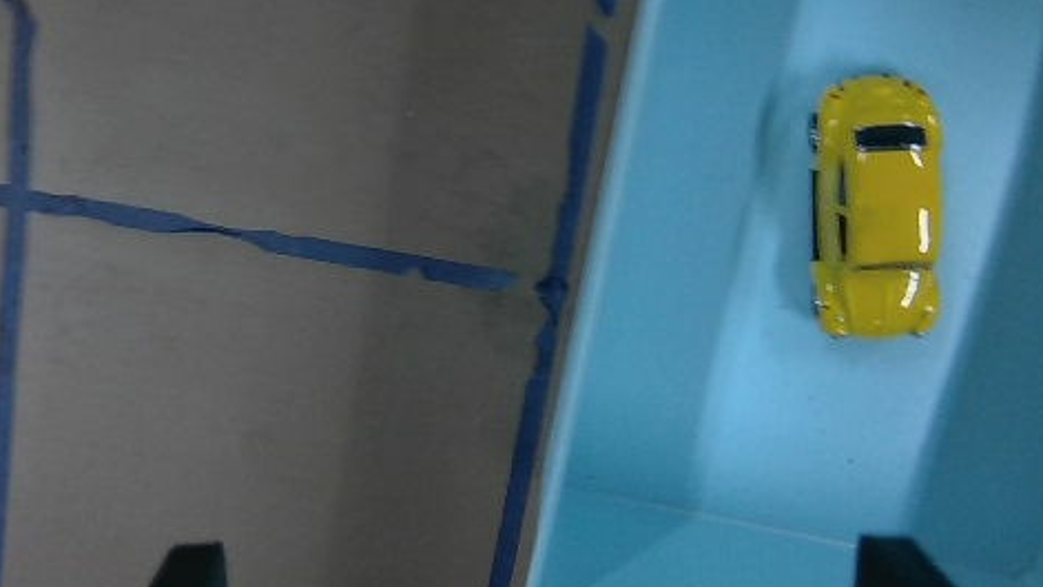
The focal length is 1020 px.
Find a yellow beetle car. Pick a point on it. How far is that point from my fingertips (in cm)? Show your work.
Where the fingertips would meet: pixel (536, 568), depth ≈ 16.0 cm
Yellow beetle car: pixel (875, 129), depth ≈ 38.4 cm
Ahead = object depth − fingertip depth = 38.4 − 16.0 = 22.4 cm
Right of the fingertips ≈ 14.2 cm
Down from the fingertips ≈ -8.0 cm
Distance = √(ahead² + right² + down²) = √(22.4² + 14.2² + (-8.0)²) = 27.7 cm
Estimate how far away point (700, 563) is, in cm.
41.9
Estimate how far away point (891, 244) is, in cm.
38.6
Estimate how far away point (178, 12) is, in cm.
42.5
